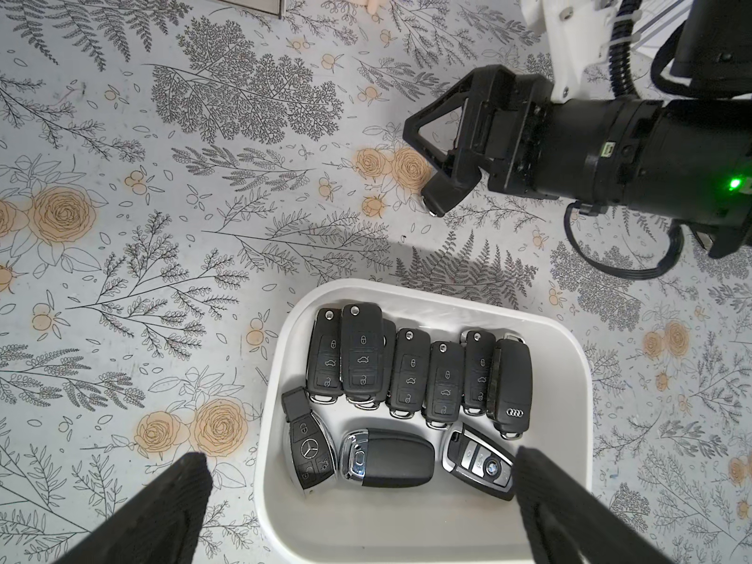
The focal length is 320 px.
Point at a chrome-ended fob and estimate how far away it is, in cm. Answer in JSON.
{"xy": [386, 459], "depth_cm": 25.1}
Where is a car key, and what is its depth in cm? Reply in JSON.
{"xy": [411, 351], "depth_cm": 26.6}
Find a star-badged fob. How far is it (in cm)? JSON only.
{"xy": [308, 439], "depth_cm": 23.8}
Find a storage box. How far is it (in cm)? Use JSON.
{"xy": [439, 521], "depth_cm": 24.6}
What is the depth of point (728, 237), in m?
0.16
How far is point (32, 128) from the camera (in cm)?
23.0
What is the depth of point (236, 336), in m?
0.25
